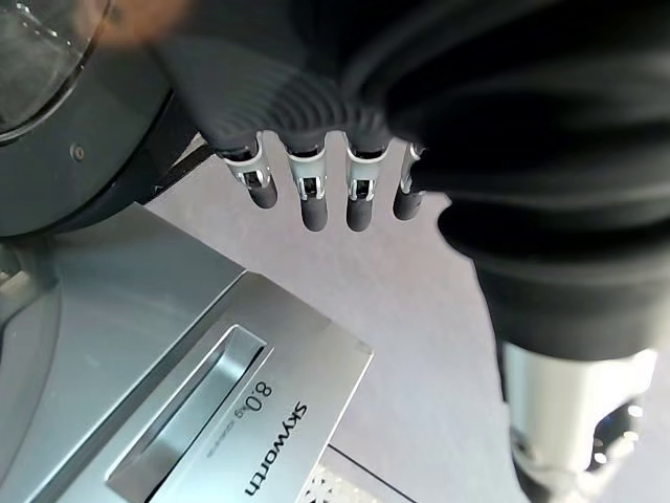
Input: What's the camera depth reading for point x=318, y=401 (centimetres)?
Output: about 23.6 centimeters
Input: What's the camera depth reading for point x=396, y=388 (centimetres)?
Output: about 71.7 centimeters
Input: What's the camera depth reading for point x=601, y=399 (centimetres)?
Output: about 6.5 centimeters
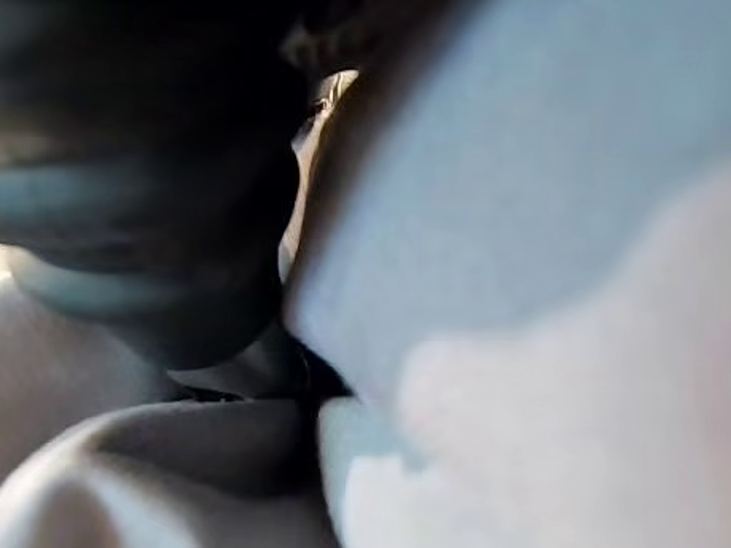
Input: What's the camera depth reading for point x=607, y=118 (centimetres)?
Output: about 6.0 centimeters
Input: What's the camera depth reading for point x=5, y=91 (centimetres)?
Output: about 6.2 centimeters
Input: What's the camera depth reading for point x=674, y=266 (centimetres)?
Output: about 5.4 centimeters
